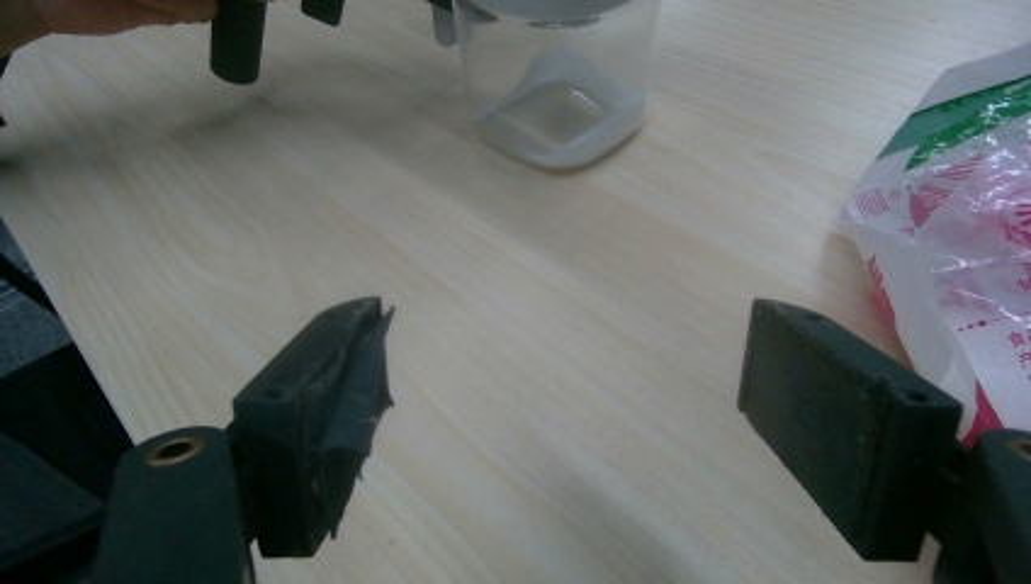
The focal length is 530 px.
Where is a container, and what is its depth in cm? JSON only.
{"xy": [560, 86], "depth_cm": 21.6}
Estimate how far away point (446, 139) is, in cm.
26.5
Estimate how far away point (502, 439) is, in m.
0.162
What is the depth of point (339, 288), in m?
0.206
